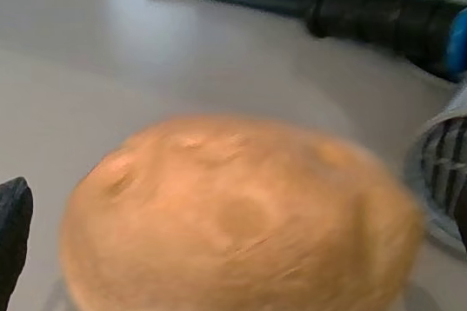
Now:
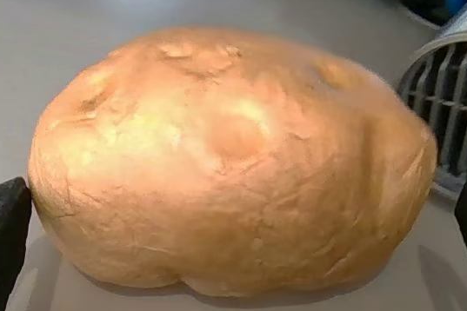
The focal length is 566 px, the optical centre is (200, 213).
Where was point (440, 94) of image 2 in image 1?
[451, 157]
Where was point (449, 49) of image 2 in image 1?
[456, 121]
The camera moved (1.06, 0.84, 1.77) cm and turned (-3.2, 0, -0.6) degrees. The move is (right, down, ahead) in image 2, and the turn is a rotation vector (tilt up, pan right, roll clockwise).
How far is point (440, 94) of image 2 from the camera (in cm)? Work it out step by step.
Same point in image 1: (451, 157)
Lens distortion: small
Corrected for the turn = (451, 157) rotated by (3.2, 0, 0.6) degrees = (454, 128)
Parallax in y = 128 - 94 = 34 px
Pixels from centre = 128 - 213 = -85 px
Depth = (focal length * move down - pixels from centre * move ahead) / parallax = (566 * 0.84 - (-85) * 1.77) / 34 = (475.44 - (-150.45)) / 34 = 625.89 / 34 = 18.4 cm
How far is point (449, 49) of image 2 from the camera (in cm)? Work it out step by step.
Same point in image 1: (456, 121)
Lens distortion: small
Corrected for the turn = (456, 121) rotated by (3.2, 0, 0.6) degrees = (460, 91)
Parallax in y = 91 - 49 = 42 px
Pixels from centre = 91 - 213 = -122 px
Depth = (focal length * move down - pixels from centre * move ahead) / parallax = (566 * 0.84 - (-122) * 1.77) / 42 = (475.44 - (-215.94)) / 42 = 691.38 / 42 = 16.5 cm
